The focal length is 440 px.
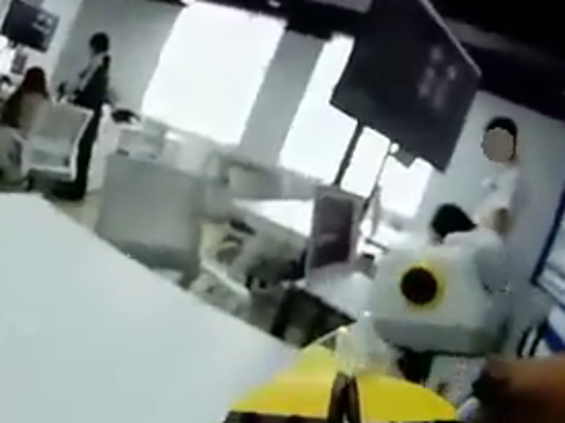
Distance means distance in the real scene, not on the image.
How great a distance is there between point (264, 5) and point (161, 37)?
1.542 m

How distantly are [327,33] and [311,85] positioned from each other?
704 mm

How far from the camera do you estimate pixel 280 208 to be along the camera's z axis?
2853 millimetres

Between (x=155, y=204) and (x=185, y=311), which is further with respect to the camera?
(x=155, y=204)

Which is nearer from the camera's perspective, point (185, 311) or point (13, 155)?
point (185, 311)

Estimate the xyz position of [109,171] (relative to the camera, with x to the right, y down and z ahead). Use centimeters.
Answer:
(-65.5, -13.6, 155.2)

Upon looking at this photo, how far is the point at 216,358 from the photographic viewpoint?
77.8cm

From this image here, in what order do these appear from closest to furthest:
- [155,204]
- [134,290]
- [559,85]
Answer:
[134,290] → [155,204] → [559,85]

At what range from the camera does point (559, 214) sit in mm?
3801

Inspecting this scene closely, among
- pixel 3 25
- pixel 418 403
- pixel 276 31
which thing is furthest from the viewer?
pixel 276 31

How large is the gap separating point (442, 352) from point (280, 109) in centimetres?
511.7

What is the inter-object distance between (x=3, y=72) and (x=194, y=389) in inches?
133.29

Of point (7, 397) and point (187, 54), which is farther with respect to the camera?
point (187, 54)

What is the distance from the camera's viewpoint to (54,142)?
2815 mm

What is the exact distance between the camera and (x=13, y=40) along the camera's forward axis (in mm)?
2851

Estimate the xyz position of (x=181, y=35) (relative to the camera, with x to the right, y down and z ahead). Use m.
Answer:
(-1.425, -2.323, 5.465)

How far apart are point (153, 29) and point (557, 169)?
5.485 metres

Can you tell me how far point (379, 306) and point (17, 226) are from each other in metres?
0.996

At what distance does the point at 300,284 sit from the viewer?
1.006 metres

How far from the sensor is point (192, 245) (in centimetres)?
170.1

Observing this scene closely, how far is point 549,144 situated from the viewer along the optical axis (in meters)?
4.083

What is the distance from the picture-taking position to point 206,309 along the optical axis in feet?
3.201

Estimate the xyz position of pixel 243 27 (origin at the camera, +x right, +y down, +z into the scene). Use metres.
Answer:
(-0.561, -2.363, 5.311)
